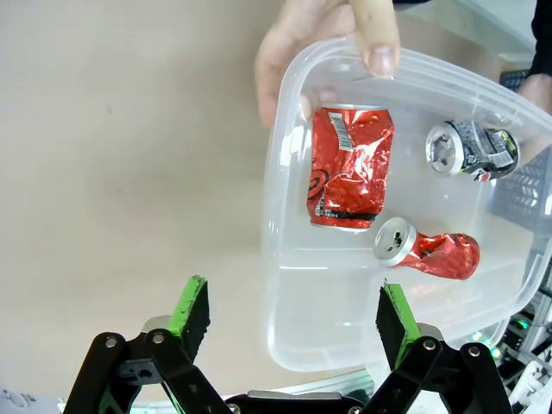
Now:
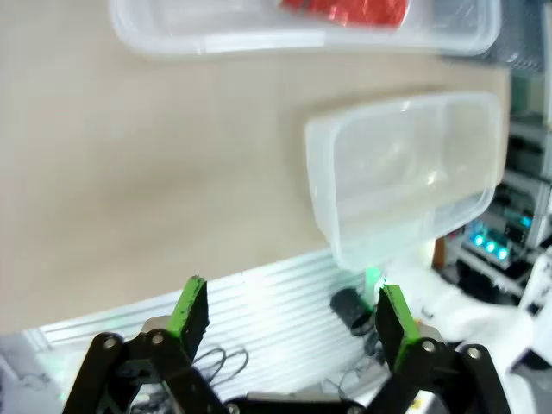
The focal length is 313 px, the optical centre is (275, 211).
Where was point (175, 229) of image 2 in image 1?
[246, 350]
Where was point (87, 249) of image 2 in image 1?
hidden
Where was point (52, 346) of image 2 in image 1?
hidden
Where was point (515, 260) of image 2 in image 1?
[508, 359]
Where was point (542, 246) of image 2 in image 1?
[534, 352]
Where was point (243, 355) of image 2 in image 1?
out of view
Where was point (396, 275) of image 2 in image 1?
hidden
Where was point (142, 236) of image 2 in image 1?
[216, 352]
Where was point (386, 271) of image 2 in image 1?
hidden
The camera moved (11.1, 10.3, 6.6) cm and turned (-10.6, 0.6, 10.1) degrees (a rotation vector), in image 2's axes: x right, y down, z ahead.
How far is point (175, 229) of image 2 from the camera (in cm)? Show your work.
In image 1: (246, 350)
Lens distortion: too large to triangulate
Estimated depth ~ 39.2 cm
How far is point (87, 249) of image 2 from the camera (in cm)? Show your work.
In image 1: hidden, so can't triangulate
Estimated depth ~ 35.5 cm
